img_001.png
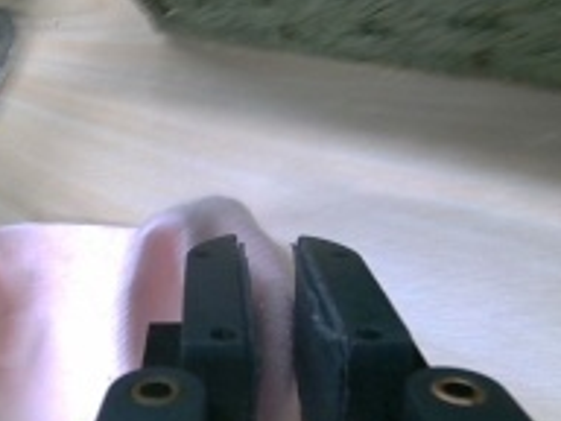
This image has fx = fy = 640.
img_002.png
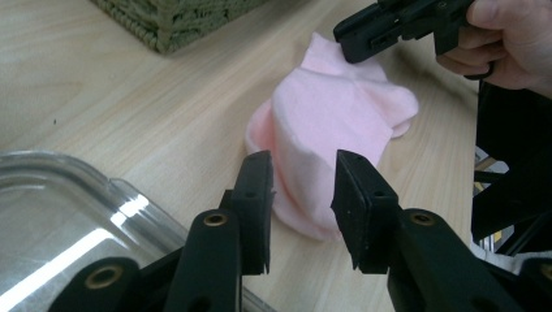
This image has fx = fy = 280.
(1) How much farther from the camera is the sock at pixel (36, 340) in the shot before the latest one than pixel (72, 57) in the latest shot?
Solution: 3.8 cm
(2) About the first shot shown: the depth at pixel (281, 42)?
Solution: 18.6 cm
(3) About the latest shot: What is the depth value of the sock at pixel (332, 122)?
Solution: 16.8 cm
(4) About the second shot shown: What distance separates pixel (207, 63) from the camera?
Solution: 17.3 cm
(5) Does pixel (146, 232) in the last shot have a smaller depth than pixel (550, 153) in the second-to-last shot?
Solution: yes
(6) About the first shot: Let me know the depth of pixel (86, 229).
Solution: 19.2 cm
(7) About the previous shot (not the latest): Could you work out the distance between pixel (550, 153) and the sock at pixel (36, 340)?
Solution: 14.1 cm
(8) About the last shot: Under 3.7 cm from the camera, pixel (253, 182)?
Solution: no
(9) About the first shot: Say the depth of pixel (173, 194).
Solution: 18.7 cm
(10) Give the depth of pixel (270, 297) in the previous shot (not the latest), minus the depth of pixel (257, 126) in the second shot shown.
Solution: -5.2 cm
